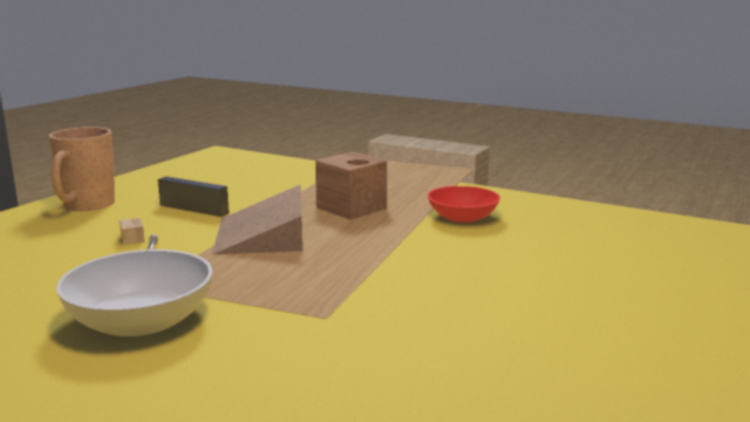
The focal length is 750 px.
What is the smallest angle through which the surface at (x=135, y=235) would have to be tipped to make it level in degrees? 90
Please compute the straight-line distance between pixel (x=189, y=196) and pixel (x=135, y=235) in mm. 122
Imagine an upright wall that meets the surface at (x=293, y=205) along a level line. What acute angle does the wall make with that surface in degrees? 67
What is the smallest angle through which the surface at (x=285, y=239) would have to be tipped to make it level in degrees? 90
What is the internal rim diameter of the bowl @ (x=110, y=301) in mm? 129
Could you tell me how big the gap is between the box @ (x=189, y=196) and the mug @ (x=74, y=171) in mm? 63
